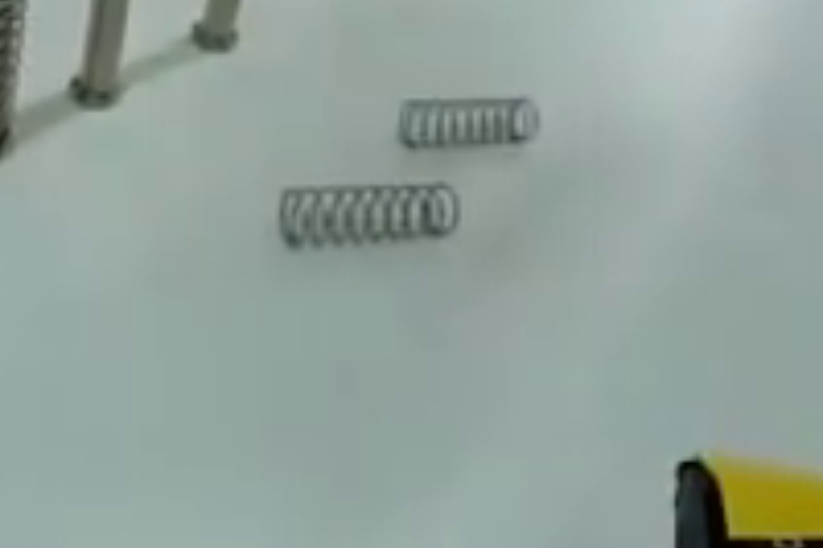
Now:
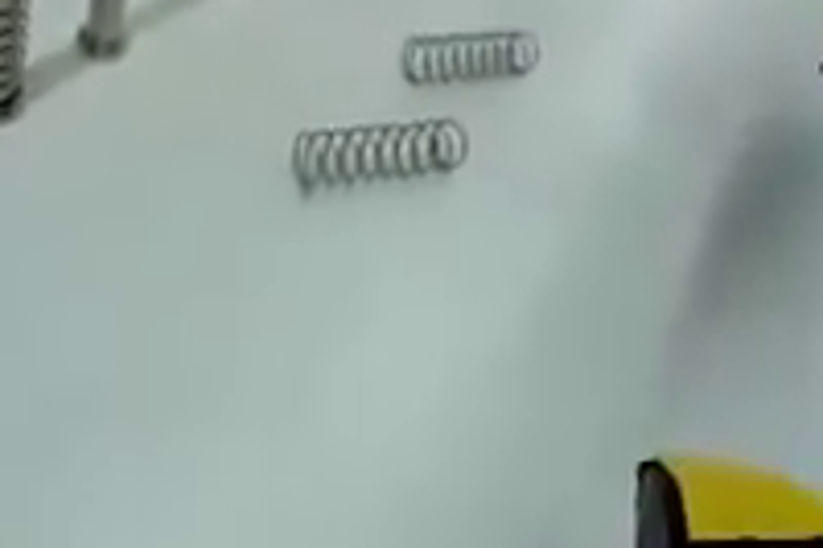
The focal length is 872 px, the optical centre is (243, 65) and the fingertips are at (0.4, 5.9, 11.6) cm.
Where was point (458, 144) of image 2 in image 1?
[451, 209]
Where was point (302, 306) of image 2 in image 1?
[283, 363]
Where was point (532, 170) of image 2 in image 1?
[530, 237]
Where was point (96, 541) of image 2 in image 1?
out of view
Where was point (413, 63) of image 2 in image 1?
[410, 127]
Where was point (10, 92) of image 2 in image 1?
out of view
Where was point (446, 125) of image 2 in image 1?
[439, 190]
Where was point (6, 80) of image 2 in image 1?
out of view
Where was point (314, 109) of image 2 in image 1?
[305, 168]
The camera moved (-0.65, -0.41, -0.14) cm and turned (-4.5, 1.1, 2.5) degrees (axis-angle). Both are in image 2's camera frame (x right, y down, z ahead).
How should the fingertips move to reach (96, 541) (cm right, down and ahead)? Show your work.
Same point in image 1: out of view, so can't triangulate
Depth by eye ≈ 15.5 cm
Right of the camera ≈ -2.9 cm
Down from the camera ≈ 9.6 cm
Offset = (right, down, depth) − fingertips = (-2.9, 9.6, 15.5) − (0.4, 5.9, 11.6) = (-3.3, 3.7, 3.9) cm
Between the fingers? no
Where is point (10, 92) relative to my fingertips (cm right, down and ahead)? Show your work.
Same point in image 1: out of view, so can't triangulate
Depth by eye ≈ 23.8 cm
Right of the camera ≈ -6.5 cm
Down from the camera ≈ 0.8 cm
Offset = (right, down, depth) − fingertips = (-6.5, 0.8, 23.8) − (0.4, 5.9, 11.6) = (-6.9, -5.1, 12.2) cm
Between the fingers? no
